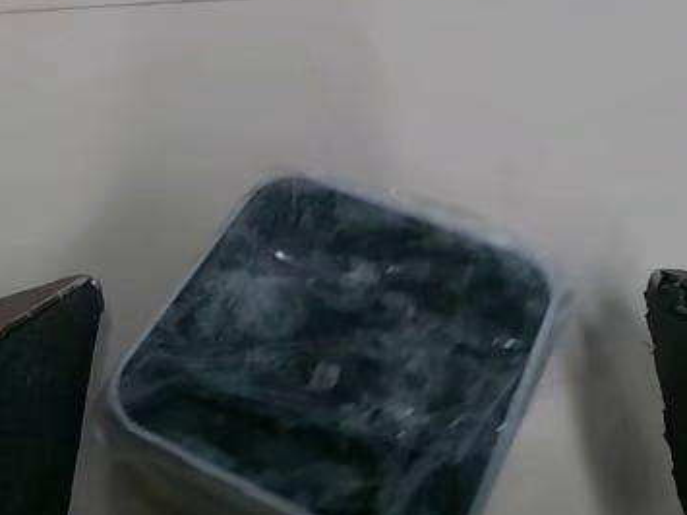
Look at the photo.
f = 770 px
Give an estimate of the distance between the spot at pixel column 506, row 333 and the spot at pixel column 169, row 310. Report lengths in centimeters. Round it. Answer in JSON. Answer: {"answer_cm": 4}
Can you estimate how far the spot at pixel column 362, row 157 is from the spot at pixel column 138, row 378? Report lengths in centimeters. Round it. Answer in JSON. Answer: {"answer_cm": 7}
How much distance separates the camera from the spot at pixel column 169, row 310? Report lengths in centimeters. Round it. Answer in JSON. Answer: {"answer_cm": 9}
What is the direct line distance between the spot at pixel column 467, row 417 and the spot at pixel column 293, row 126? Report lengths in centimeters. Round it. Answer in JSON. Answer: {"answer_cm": 8}
